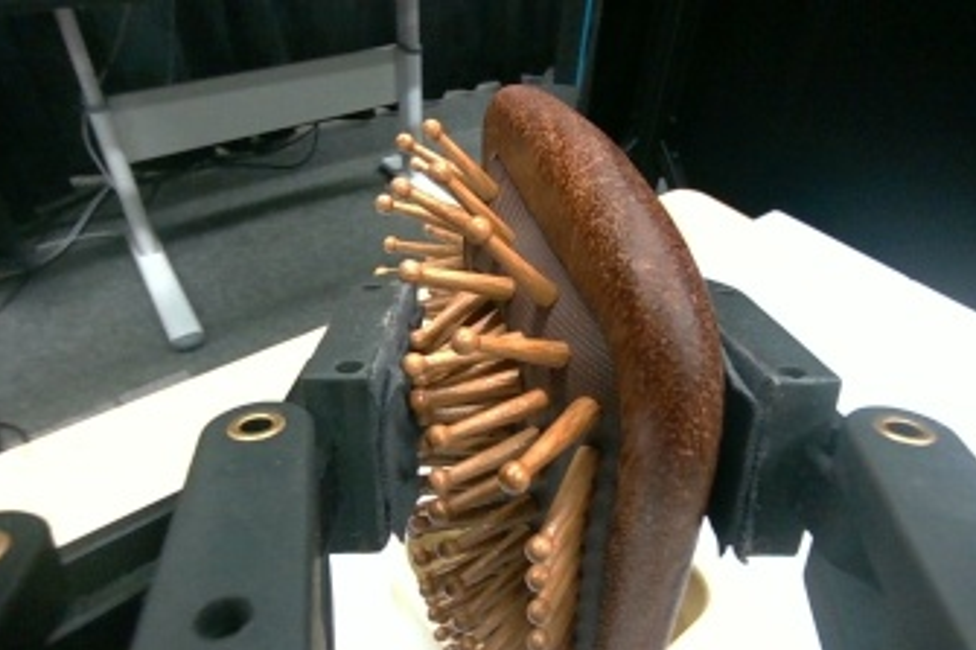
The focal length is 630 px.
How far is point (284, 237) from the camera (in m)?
1.643
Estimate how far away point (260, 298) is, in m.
1.458
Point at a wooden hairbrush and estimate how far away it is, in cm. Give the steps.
Location: (563, 357)
Endpoints: (414, 409), (722, 377)
Size in the image = sqrt((722 - 414)^2 + (409 - 377)^2) = 310 px
Real size ≈ 4.3 cm
Depth = focal length * real size / size in the image = 630 * 4.3 / 310 = 8.7 cm
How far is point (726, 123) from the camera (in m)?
1.348
